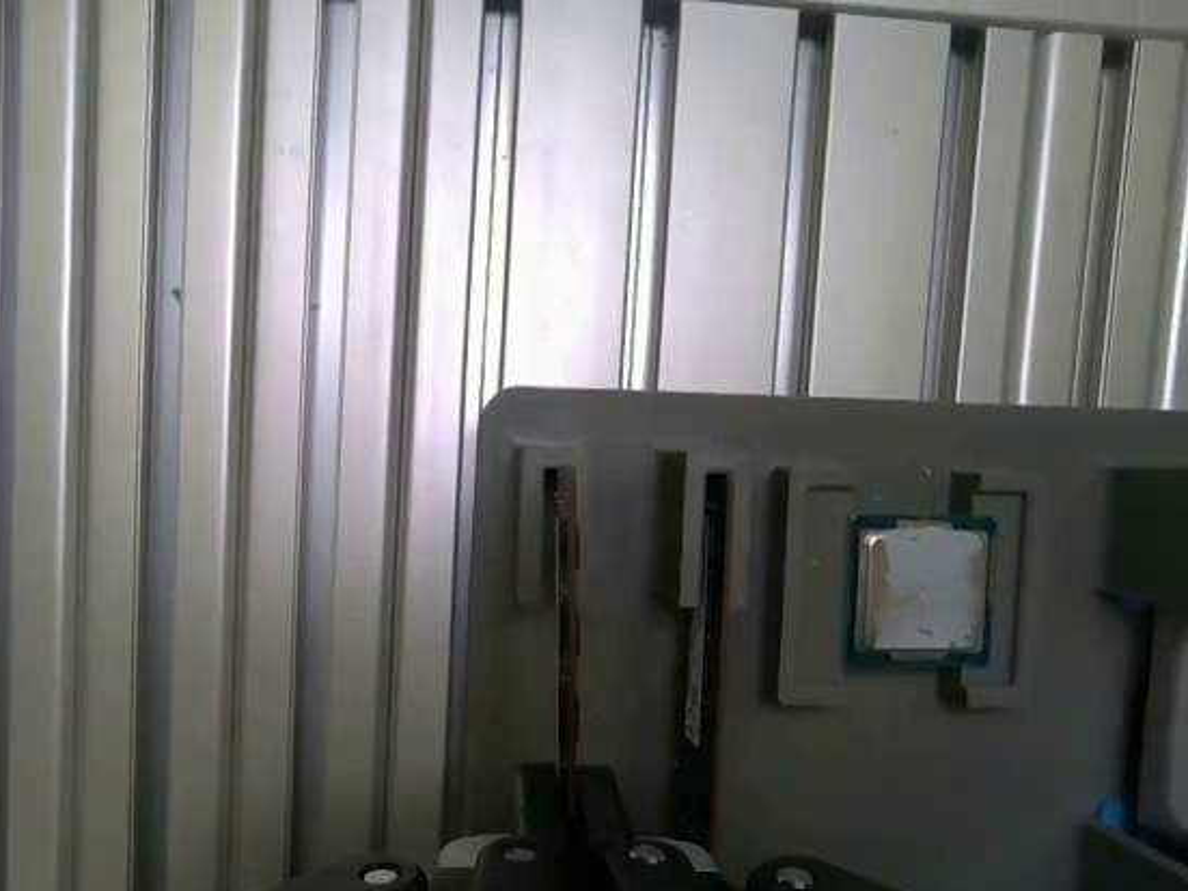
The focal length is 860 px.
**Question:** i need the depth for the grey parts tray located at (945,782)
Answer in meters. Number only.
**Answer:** 0.213

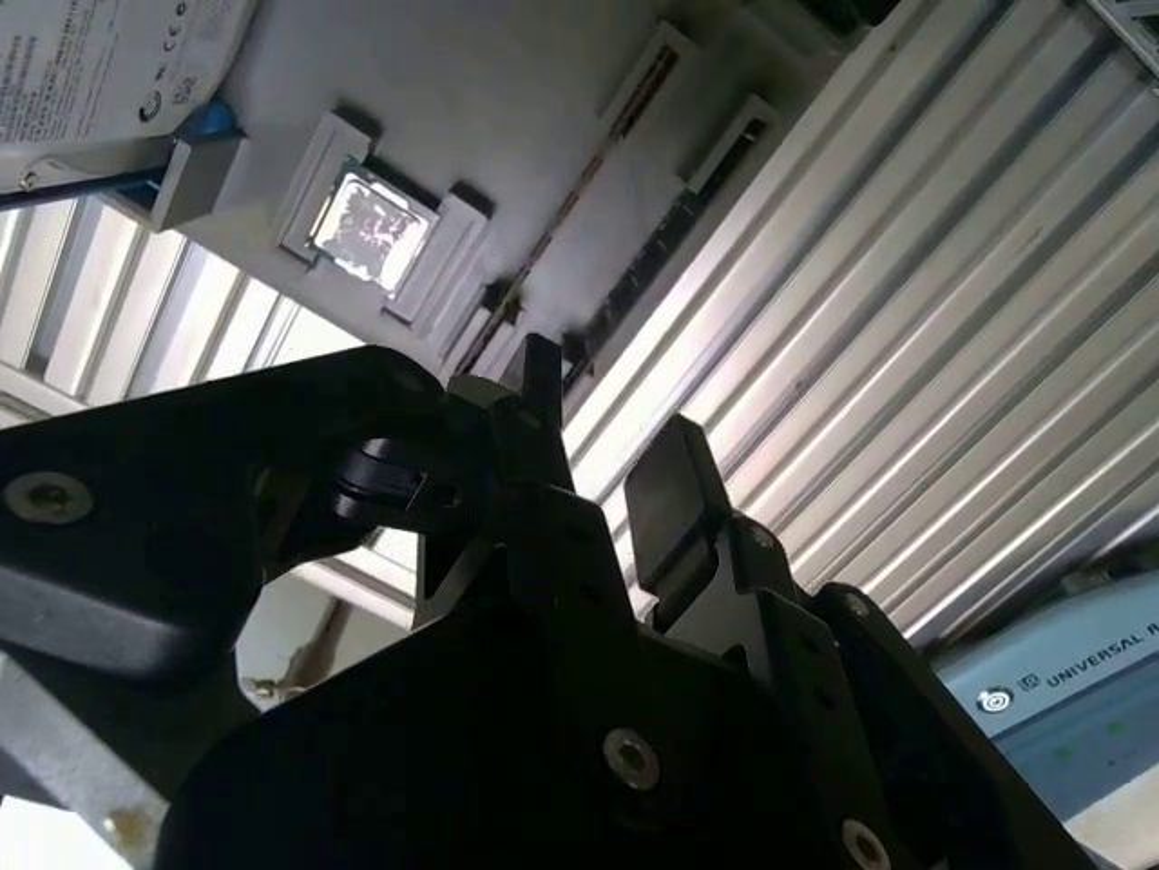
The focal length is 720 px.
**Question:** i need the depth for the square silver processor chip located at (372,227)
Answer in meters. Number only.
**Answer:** 0.256

